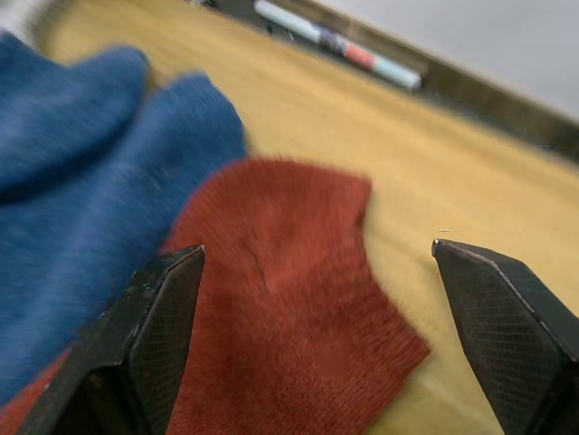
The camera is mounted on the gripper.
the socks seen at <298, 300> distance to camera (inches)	4
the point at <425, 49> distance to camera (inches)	36
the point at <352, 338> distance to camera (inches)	4
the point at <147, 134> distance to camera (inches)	5
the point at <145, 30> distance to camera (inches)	8
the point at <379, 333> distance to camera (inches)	4
